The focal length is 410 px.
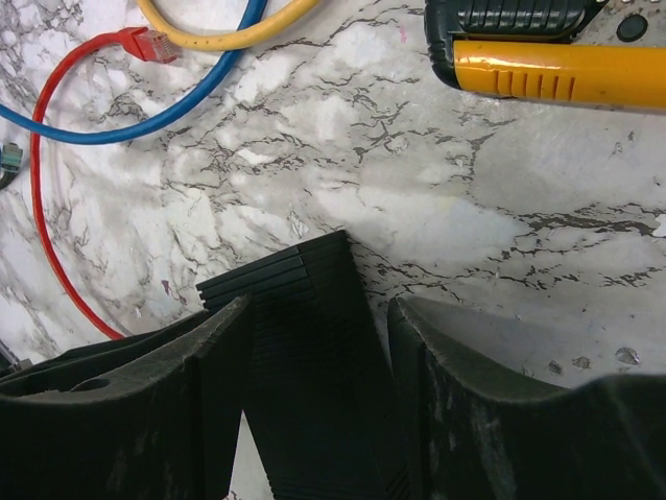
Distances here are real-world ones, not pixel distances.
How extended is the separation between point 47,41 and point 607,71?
12.81 inches

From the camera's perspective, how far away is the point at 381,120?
14.1 cm

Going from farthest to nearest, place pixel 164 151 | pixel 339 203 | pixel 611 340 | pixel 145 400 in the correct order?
pixel 164 151 > pixel 339 203 > pixel 611 340 > pixel 145 400

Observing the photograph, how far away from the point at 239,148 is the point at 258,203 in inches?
1.02

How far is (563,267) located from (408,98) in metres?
0.071

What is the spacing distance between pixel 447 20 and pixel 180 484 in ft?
0.404

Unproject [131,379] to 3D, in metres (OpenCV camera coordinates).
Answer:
(-0.038, 0.024, 0.077)

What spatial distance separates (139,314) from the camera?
0.892ft

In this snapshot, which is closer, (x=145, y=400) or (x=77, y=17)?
(x=145, y=400)

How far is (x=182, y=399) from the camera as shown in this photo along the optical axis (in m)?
0.079

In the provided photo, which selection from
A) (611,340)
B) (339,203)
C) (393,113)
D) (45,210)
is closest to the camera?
(611,340)

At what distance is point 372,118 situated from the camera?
0.143 meters

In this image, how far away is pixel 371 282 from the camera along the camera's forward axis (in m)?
0.157

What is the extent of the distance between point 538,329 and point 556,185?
4.4cm

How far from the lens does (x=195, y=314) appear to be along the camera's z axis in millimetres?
205

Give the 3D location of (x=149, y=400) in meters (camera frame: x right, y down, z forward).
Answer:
(-0.030, 0.024, 0.066)

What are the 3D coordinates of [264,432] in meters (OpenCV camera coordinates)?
(-0.029, 0.077, 0.170)

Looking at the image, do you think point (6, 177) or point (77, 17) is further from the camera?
point (6, 177)

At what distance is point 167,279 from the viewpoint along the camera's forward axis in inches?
9.53

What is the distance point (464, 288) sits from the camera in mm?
135

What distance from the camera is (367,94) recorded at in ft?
0.465

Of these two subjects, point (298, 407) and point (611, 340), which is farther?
point (298, 407)

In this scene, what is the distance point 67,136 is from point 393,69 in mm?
174
